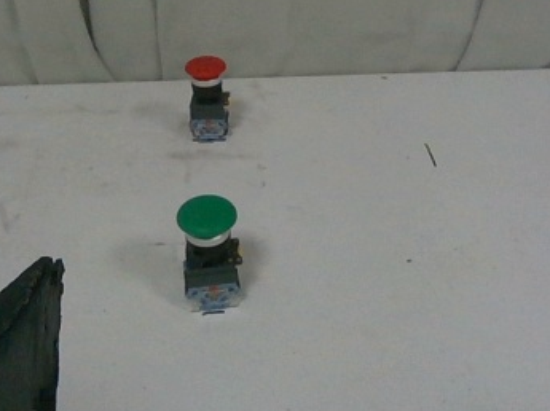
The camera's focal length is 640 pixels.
Which way is the green button at (206, 217) from the gripper, left or right?
A. left
B. right
Answer: A
